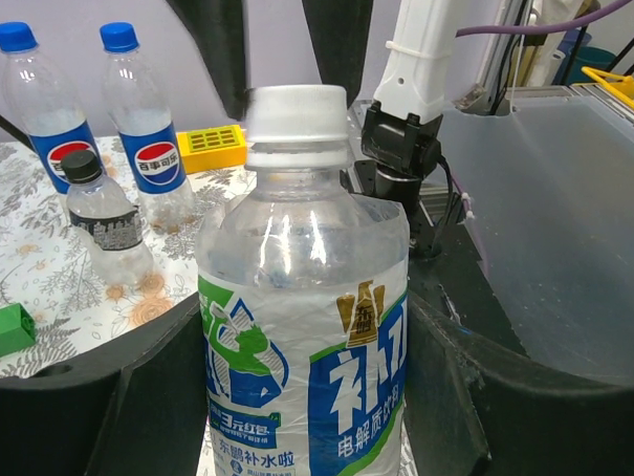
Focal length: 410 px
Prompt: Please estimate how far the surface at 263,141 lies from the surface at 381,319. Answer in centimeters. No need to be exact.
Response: 6 centimeters

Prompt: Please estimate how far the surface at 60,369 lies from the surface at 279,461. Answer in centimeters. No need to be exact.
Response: 7 centimeters

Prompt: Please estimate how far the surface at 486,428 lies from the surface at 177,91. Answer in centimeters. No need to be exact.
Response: 73 centimeters

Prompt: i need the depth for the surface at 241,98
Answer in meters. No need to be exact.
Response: 0.11 meters

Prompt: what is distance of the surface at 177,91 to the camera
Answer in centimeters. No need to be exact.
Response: 69 centimeters

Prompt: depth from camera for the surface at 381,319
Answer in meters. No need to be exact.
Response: 0.11 meters

